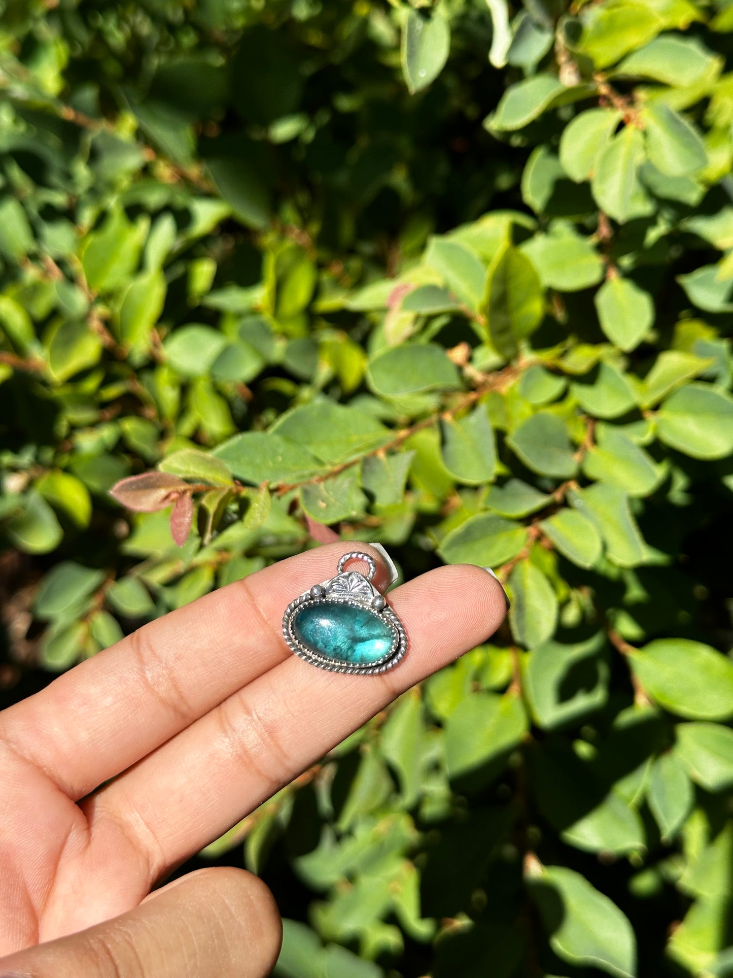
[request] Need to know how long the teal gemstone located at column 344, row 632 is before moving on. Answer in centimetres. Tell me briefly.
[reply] around 1.7 cm
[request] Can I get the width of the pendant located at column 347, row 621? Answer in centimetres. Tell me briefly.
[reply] Probably around 1.8 cm.
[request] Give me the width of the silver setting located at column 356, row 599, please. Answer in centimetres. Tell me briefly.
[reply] Best guess: 1.9 cm.
